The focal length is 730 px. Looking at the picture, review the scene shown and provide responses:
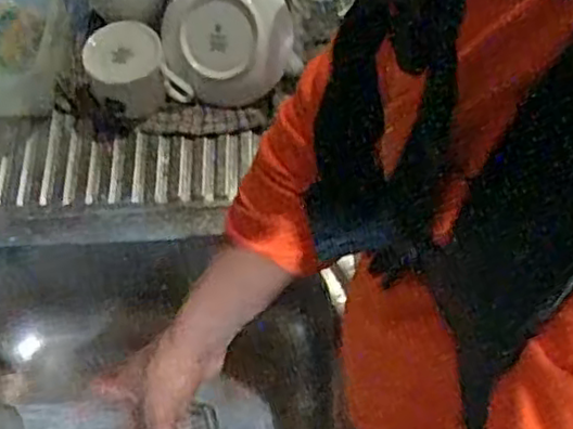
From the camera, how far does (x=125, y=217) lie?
0.74m

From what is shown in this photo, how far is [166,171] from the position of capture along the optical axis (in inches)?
30.12

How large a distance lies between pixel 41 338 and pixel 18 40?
34.3cm

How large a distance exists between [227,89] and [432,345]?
1.530 feet

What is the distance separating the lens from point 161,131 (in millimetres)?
778

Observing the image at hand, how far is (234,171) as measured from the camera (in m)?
0.76

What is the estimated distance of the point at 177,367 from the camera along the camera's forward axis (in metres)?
0.59

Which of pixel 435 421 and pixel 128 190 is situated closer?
pixel 435 421

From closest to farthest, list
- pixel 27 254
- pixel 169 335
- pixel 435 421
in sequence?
pixel 435 421
pixel 169 335
pixel 27 254

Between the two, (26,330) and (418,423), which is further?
(26,330)

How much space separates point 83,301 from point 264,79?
336mm

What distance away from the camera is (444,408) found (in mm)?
373

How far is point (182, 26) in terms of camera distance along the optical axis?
0.76m

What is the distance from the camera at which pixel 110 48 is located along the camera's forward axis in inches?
29.45

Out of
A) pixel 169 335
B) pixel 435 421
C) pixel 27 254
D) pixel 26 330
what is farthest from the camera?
pixel 26 330

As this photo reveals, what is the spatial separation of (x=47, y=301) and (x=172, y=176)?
21.7 cm

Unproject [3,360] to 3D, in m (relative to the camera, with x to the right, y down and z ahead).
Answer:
(-0.328, 0.169, 0.844)

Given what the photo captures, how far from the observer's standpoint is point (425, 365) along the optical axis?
15.24 inches

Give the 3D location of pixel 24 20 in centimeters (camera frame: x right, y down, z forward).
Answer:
(-28.9, -21.5, 80.4)

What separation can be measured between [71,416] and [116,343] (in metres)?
0.27

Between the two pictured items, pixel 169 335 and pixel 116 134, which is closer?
pixel 169 335

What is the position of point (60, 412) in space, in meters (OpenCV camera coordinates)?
(-0.197, 0.172, 0.633)

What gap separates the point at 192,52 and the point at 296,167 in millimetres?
304
